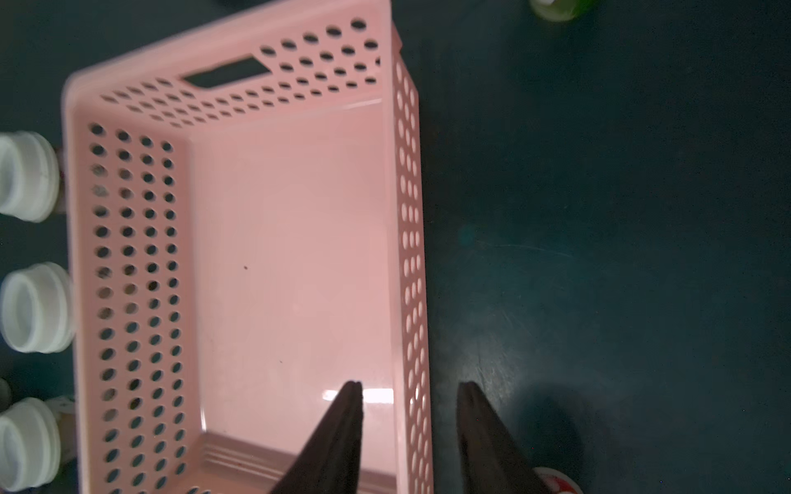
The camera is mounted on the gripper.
### Camera view: the pink basket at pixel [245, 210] left or right of the gripper?
left

### If the gripper moves 70 mm in the direction it points, is it still short of the pink basket, or not? (Y/N)
Y

